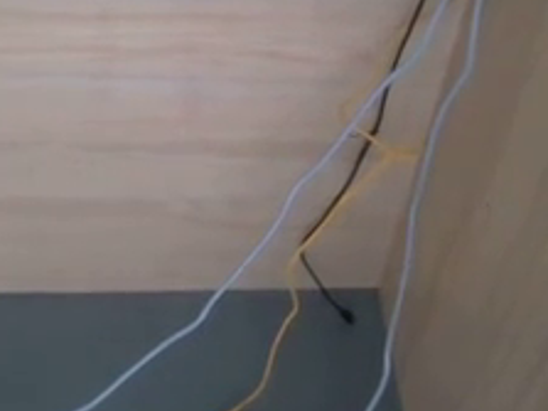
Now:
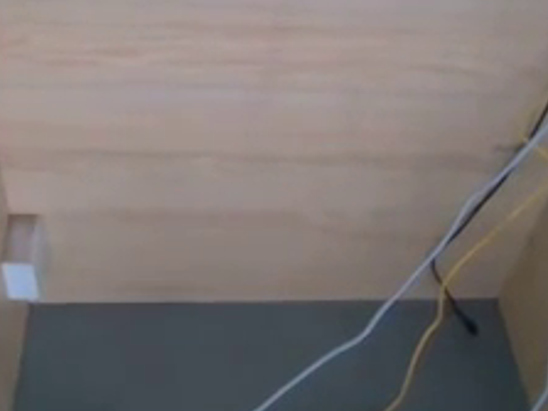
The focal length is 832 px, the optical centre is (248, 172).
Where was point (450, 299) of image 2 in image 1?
[321, 288]
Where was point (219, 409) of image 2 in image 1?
[83, 396]
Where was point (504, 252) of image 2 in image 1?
[375, 242]
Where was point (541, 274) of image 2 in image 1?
[405, 263]
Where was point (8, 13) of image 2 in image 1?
out of view
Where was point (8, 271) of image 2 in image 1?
out of view
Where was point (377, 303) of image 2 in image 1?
[255, 294]
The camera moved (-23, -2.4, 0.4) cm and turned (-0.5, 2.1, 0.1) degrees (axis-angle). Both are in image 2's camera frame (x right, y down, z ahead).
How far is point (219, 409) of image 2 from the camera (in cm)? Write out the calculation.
Same point in image 1: (83, 396)
Lens distortion: small
Corrected for the turn = (83, 396) rotated by (0.5, -2.1, -0.1) degrees = (52, 390)
Disparity in x = 52 - 219 = -167 px
Pixels from centre = 52 - 248 = -196 px
Depth = (focal length · move right - pixels from centre · move ahead) / disparity = (832 · (-23) - (-196) · 0.4) / (-167) = (-19136 - (-78.4)) / (-167) = -19057.6 / (-167) = 114.1 cm
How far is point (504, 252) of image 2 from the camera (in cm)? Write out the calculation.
Same point in image 1: (375, 242)
Lens distortion: small
Corrected for the turn = (375, 242) rotated by (0.5, -2.1, -0.1) degrees = (344, 234)
Disparity in x = 344 - 504 = -160 px
Pixels from centre = 344 - 248 = 96 px
Depth = (focal length · move right - pixels from centre · move ahead) / disparity = (832 · (-23) - 96 · 0.4) / (-160) = (-19136 - 38.4) / (-160) = -19174.4 / (-160) = 119.8 cm
